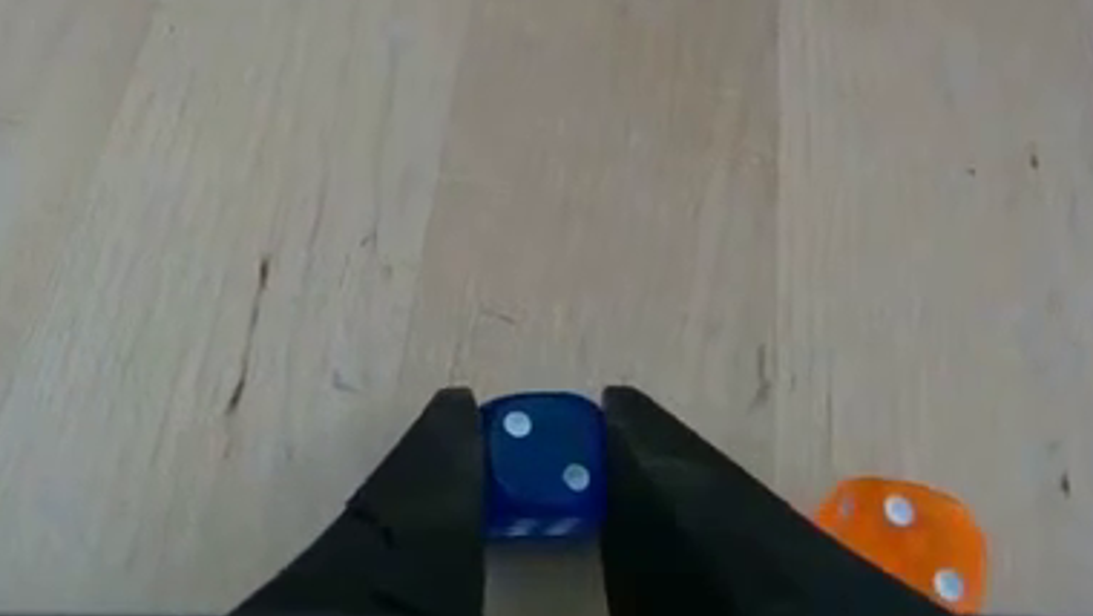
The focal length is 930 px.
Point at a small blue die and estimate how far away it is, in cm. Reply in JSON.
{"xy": [542, 462], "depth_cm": 10.1}
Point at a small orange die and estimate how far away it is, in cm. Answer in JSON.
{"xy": [907, 542], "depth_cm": 10.2}
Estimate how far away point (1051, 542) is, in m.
0.12
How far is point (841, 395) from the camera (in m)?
0.12
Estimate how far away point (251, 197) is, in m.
0.13
